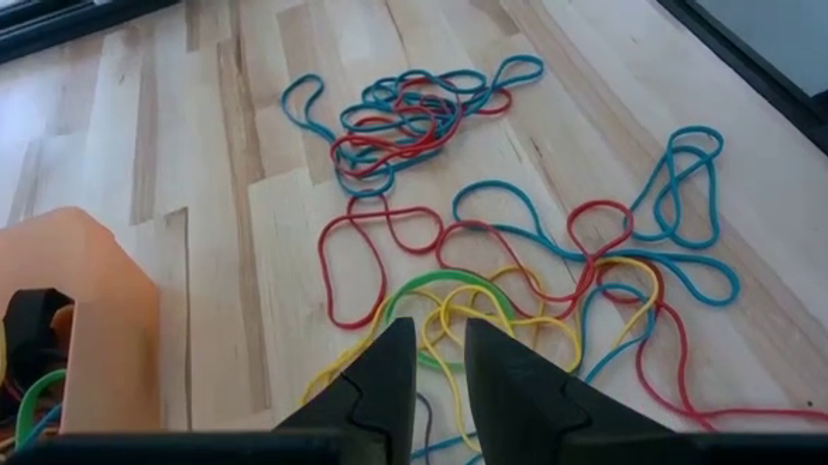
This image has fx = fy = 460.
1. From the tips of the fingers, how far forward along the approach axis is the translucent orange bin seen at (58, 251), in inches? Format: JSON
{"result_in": 5.4}
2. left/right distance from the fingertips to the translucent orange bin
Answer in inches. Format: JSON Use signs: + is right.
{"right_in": -7.8}
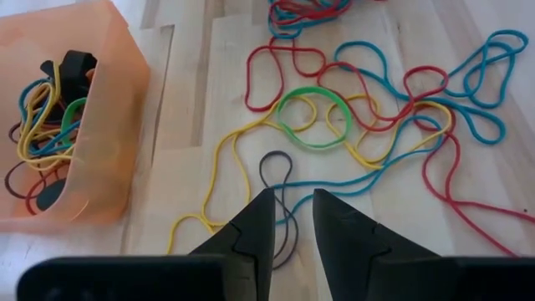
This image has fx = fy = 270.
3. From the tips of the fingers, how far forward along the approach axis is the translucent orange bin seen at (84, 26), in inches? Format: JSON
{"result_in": 6.7}
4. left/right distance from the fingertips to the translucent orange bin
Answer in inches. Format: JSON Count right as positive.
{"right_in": -7.0}
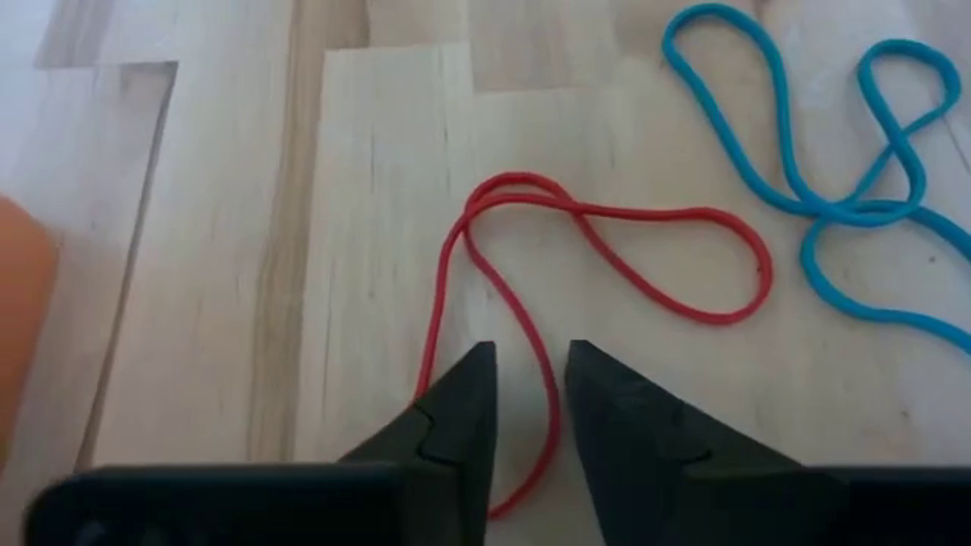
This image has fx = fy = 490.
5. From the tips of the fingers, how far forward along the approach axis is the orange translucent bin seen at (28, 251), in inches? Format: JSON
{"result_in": 0.4}
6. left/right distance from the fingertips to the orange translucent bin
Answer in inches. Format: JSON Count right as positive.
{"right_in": -4.6}
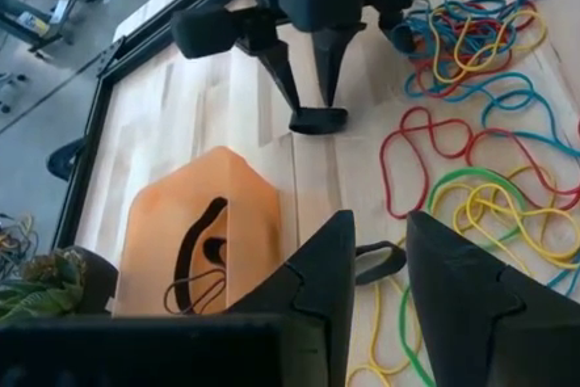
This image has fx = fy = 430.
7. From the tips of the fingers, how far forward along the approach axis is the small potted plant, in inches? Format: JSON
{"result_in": 8.4}
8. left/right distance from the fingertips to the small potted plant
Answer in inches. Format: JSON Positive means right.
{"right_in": -10.1}
